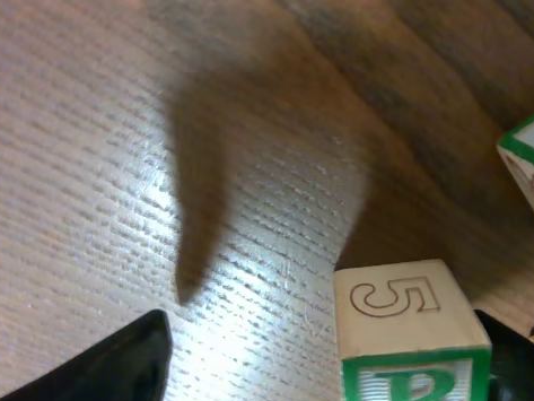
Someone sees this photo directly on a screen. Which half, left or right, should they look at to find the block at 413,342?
right
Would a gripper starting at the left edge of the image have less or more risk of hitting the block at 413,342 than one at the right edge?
less
